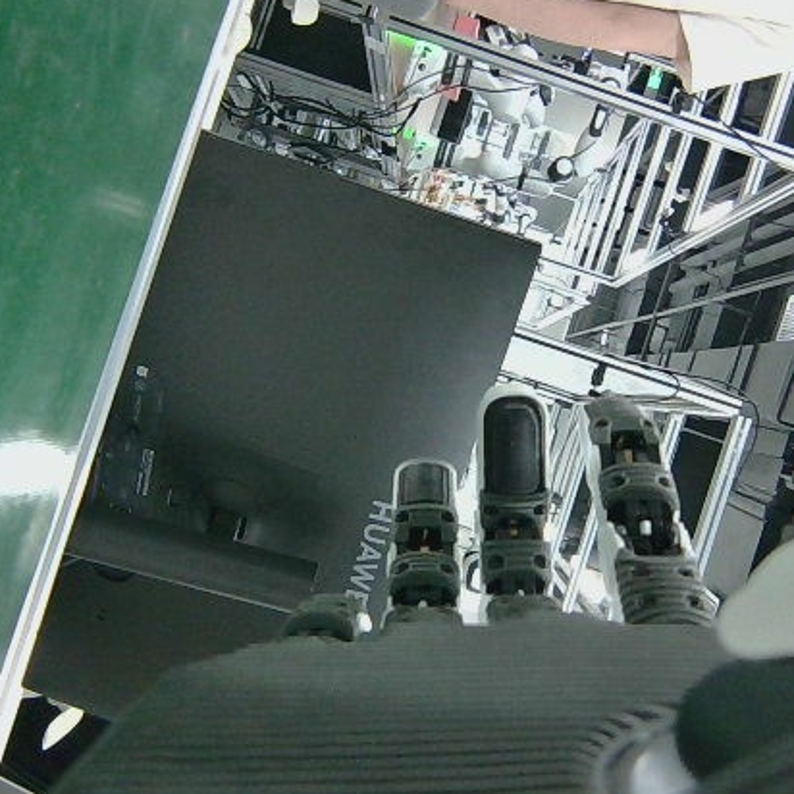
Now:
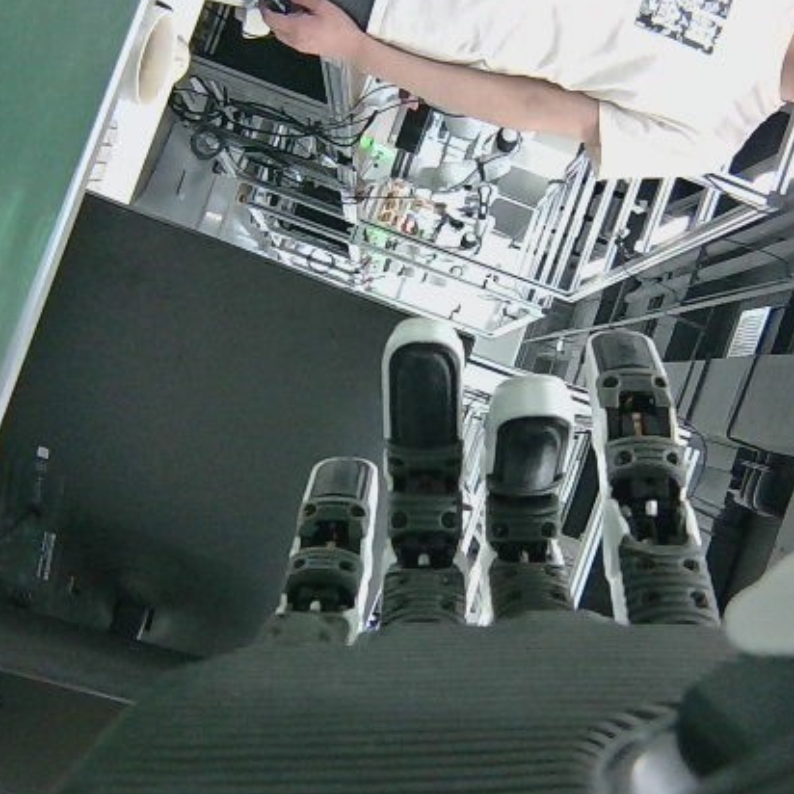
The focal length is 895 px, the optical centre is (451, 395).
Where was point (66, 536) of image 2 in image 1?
[163, 452]
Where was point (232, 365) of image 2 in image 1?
[316, 280]
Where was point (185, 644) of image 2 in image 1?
[277, 544]
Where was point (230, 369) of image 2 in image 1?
[314, 283]
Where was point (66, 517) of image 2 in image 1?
[163, 434]
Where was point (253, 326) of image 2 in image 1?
[335, 242]
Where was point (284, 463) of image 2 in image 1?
[365, 373]
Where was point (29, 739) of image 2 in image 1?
[130, 651]
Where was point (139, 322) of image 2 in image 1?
[230, 242]
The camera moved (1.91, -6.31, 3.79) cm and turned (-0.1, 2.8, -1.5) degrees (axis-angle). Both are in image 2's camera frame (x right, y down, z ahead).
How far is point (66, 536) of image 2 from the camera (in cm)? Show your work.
In image 1: (163, 452)
Lens distortion: small
Without the rotation = (163, 452) rotated by (0.1, -2.8, 1.5) degrees = (113, 443)
Disparity in y = 443 - 536 = -93 px
Pixels from centre = 443 - 395 = 48 px
Depth = (focal length × move down - pixels from centre × move ahead) / disparity = (895 × (-6.31) - 48 × 3.79) / (-93) = (-5647.45 - 181.92) / (-93) = -5829.37 / (-93) = 62.7 cm
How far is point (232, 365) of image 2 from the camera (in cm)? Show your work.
In image 1: (316, 280)
Lens distortion: small
Without the rotation = (316, 280) rotated by (0.1, -2.8, 1.5) degrees = (274, 273)
Disparity in y = 273 - 365 = -92 px
Pixels from centre = 273 - 395 = -122 px
Depth = (focal length × move down - pixels from centre × move ahead) / disparity = (895 × (-6.31) - (-122) × 3.79) / (-92) = (-5647.45 - (-462.38)) / (-92) = -5185.07 / (-92) = 56.4 cm
